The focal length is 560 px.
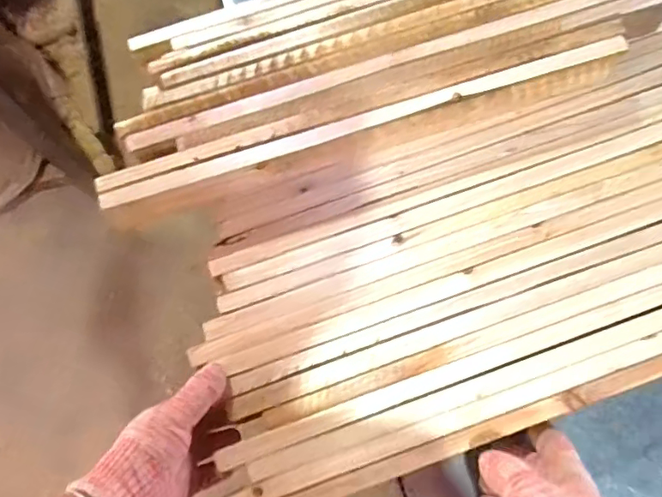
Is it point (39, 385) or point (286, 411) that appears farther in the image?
point (39, 385)

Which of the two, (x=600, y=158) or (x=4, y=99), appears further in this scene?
(x=4, y=99)

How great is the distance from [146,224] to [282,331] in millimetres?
943

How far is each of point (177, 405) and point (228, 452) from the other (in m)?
0.058

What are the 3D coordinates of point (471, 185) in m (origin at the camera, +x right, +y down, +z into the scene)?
(0.136, -0.061, 0.542)

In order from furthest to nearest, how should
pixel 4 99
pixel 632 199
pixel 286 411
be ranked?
pixel 4 99
pixel 632 199
pixel 286 411

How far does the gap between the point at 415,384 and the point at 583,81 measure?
13.25 inches

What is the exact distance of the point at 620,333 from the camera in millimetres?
485

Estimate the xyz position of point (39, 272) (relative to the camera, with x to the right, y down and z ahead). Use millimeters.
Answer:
(-717, 58, 1376)

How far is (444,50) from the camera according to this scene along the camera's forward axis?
52.4 cm

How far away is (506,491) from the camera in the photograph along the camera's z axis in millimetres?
398

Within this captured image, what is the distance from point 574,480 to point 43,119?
3.746ft

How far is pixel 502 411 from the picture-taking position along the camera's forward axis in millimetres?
466

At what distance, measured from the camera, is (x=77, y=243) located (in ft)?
4.479

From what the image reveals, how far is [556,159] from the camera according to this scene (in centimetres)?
54.7

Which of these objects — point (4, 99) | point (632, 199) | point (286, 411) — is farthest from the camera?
point (4, 99)

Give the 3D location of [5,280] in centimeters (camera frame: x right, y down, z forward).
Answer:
(-80.3, 7.9, 137.9)

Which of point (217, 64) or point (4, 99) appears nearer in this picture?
point (217, 64)

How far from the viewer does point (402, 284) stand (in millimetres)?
505

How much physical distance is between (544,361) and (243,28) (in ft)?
1.367

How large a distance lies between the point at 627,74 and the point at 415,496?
46.4 centimetres

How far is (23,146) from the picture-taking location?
1125 millimetres

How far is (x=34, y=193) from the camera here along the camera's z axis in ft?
4.602
